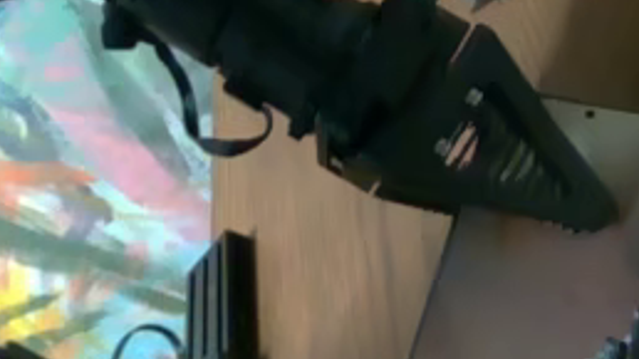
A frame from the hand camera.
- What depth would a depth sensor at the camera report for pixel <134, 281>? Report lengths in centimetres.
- ~125.1 centimeters
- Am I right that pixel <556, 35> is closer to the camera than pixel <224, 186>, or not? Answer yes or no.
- yes
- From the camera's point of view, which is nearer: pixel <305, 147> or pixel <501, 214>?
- pixel <501, 214>
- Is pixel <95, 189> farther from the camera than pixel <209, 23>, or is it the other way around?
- pixel <95, 189>
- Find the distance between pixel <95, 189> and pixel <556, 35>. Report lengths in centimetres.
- ~82.8 centimeters
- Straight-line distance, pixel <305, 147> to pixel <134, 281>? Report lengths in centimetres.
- ~74.1 centimeters
